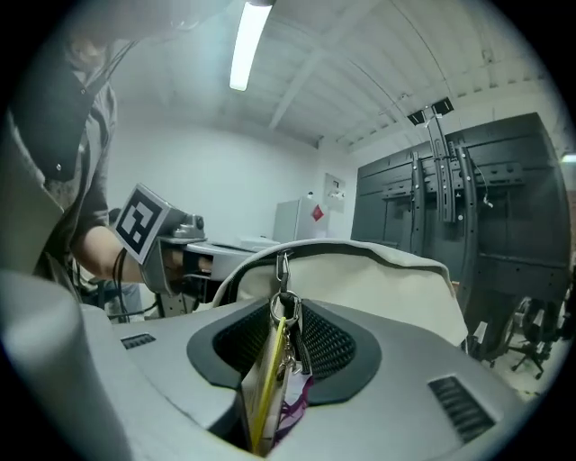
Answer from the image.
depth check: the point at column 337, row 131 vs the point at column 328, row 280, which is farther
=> the point at column 337, row 131
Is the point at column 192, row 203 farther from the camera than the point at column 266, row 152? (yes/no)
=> no
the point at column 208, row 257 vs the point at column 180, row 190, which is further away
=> the point at column 180, row 190
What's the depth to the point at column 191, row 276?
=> 0.15 meters
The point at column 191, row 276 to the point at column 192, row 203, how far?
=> 2.25 meters
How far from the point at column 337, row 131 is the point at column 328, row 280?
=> 3.22 meters
